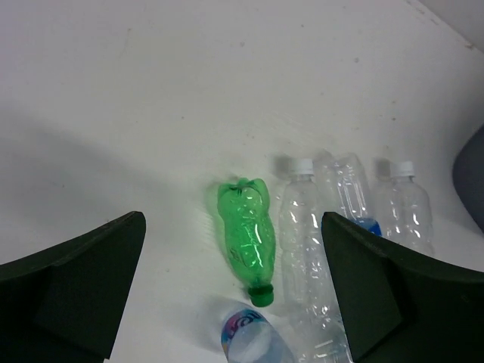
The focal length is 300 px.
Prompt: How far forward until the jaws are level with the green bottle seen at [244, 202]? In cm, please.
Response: 10.7 cm

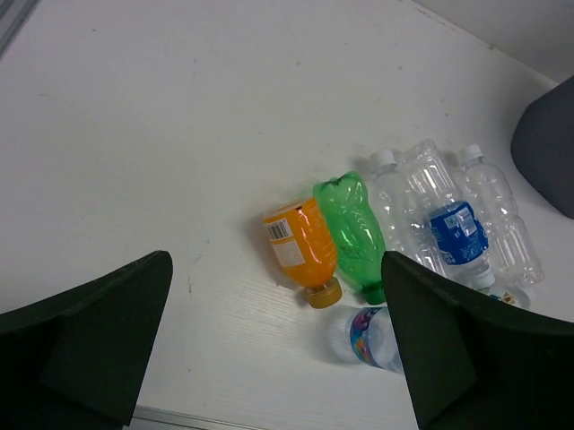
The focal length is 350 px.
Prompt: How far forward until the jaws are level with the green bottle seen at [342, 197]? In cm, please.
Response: 17.7 cm

